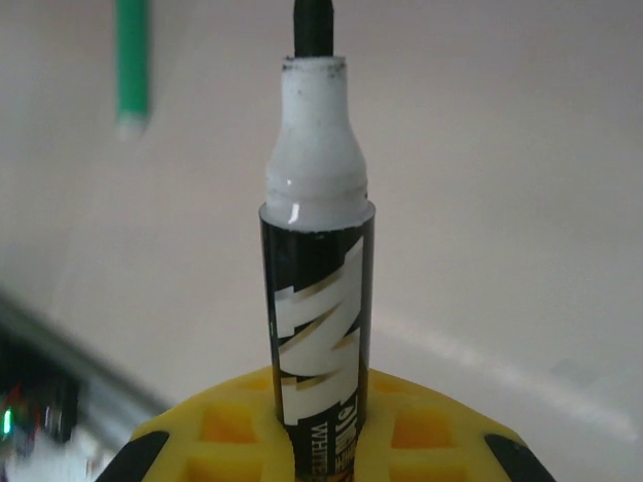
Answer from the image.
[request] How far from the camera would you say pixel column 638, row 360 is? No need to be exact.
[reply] 0.14 metres.
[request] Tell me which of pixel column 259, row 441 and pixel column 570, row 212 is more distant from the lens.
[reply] Pixel column 570, row 212.
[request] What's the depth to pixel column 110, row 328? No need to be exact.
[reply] 0.28 metres.
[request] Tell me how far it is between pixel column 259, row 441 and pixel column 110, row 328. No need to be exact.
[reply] 0.26 metres.
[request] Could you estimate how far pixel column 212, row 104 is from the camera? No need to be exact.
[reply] 0.21 metres.
